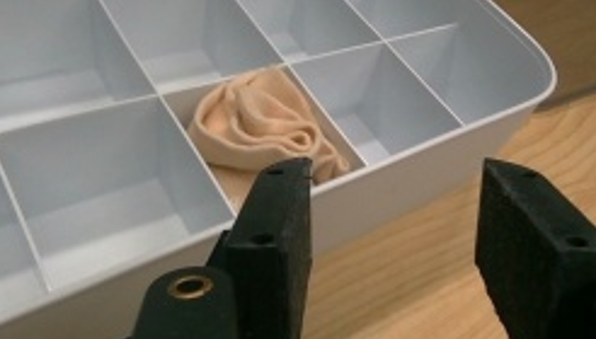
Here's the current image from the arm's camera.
which is nearer, pixel x=485, y=90 or pixel x=78, y=231

pixel x=78, y=231

What's the distance to pixel x=558, y=294 from the camera position? Give it in centimeters. Number only.

7.1

which is deeper pixel x=594, y=127 or pixel x=413, y=332

pixel x=594, y=127

What distance separates pixel x=468, y=299 from the camera? Give it in centimeters. Number only.

25.5

Is pixel x=202, y=134 in excess of 10 cm from the lens? (Y/N)

Y

Based on this photo, what's the distance between pixel x=202, y=134 and pixel x=413, y=332? Give it in centimeters. Number only.

13.0

